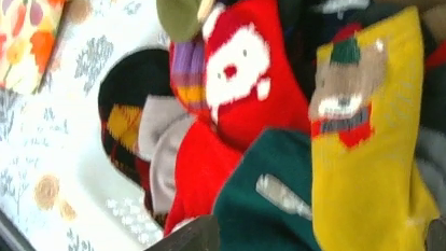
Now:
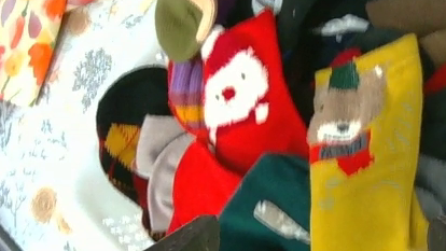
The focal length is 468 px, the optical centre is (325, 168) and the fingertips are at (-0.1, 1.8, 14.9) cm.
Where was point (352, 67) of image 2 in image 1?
[353, 42]
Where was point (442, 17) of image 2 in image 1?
out of view
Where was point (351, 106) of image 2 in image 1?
[352, 80]
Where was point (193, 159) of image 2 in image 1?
[195, 138]
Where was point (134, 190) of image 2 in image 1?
[136, 172]
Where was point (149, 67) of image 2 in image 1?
[150, 48]
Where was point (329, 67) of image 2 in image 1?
[330, 42]
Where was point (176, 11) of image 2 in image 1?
out of view
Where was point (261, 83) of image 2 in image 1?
[262, 59]
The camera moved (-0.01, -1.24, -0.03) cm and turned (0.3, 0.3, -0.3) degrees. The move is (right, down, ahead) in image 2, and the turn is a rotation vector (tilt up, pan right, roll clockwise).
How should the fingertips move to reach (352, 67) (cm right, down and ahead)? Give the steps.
In image 1: (353, 42)
Lens distortion: small
With the camera's turn undone = (353, 42) rotated by (-0.3, -0.3, 0.3) degrees = (351, 45)
Disparity in y = 45 - 67 = -22 px
Pixels from centre = 45 - 168 = -123 px
Depth = (focal length · move down - pixels from centre · move ahead) / disparity = (468 · (-1.24) - (-123) · (-0.03)) / (-22) = (-580.32 - 3.69) / (-22) = -584.01 / (-22) = 26.5 cm
Right of the camera = (x - centre x) · depth / focal length = (352 - 325) · 26.5 / 468 = 1.5 cm
Down from the camera = (y - centre y) · depth / focal length = (67 - 168) · 26.5 / 468 = -5.7 cm
Offset = (right, down, depth) - fingertips = (1.5, -5.7, 26.5) - (-0.1, 1.8, 14.9) = (1.6, -7.5, 11.6) cm
If I closed now, would that point be between the fingertips? no
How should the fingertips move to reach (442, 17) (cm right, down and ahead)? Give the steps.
In image 1: out of view, so can't triangulate
Depth ≈ 24.9 cm
Right of the camera = (x - centre x) · depth / focal length = (442 - 325) · 24.9 / 468 = 6.2 cm
Down from the camera = (y - centre y) · depth / focal length = (17 - 168) · 24.9 / 468 = -8.0 cm
Offset = (right, down, depth) - fingertips = (6.2, -8.0, 24.9) - (-0.1, 1.8, 14.9) = (6.3, -9.8, 10.0) cm
If I closed now, would that point be between the fingertips? no
